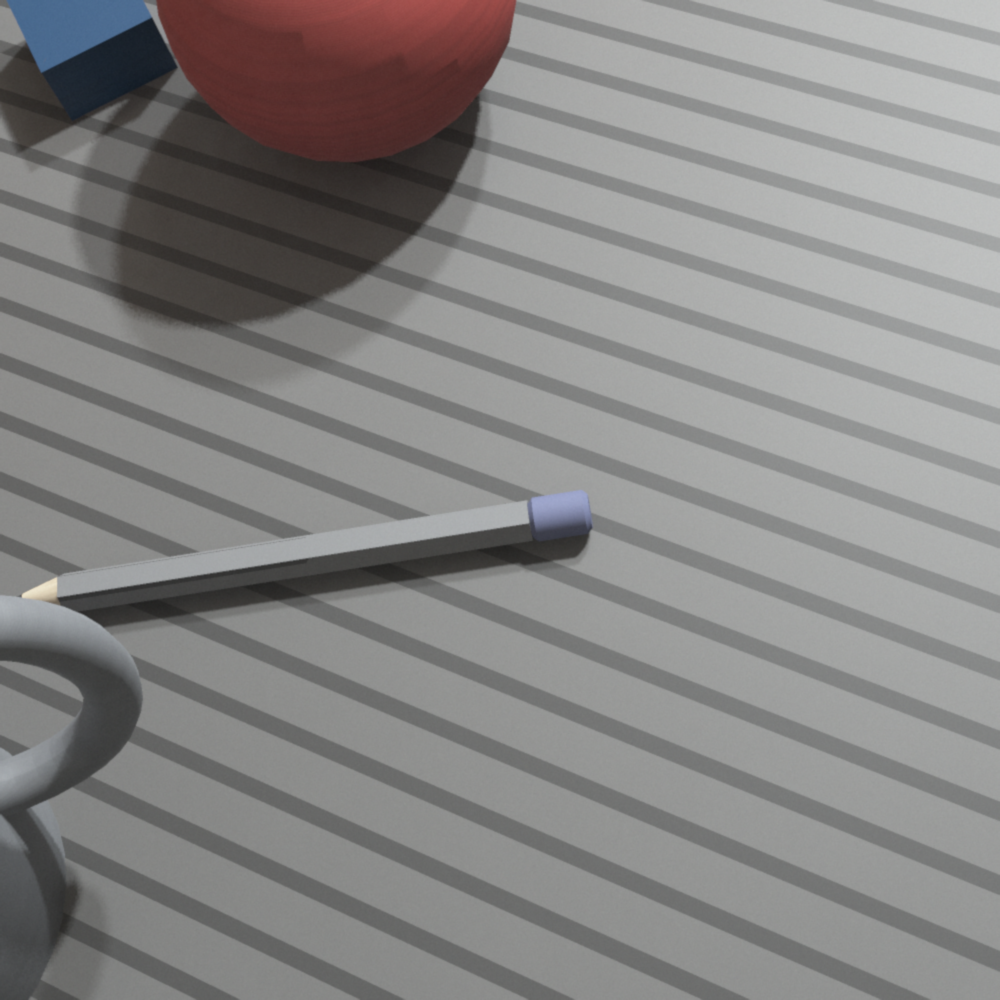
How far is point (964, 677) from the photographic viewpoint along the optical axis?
0.303m

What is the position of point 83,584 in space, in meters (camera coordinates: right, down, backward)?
(-0.084, 0.017, -0.329)

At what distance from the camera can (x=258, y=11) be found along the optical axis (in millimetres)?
314

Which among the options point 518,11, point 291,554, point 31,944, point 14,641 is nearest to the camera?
point 14,641

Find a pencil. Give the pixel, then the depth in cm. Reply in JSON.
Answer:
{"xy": [321, 553], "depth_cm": 32.4}

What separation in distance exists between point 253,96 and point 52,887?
15.8cm

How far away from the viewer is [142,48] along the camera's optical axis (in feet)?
1.239

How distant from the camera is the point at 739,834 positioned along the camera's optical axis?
29.8cm

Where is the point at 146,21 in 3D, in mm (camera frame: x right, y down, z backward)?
(-80, -109, -372)

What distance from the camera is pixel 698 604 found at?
1.039ft

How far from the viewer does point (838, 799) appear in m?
0.298

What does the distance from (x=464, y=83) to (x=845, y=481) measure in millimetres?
112

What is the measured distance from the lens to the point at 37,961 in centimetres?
30.3

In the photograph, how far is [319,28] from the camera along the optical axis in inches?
12.34

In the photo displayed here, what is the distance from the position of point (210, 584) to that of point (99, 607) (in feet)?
0.077

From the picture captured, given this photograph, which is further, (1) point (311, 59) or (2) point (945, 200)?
(2) point (945, 200)

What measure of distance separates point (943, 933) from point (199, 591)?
0.155m

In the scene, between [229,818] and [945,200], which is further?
[945,200]
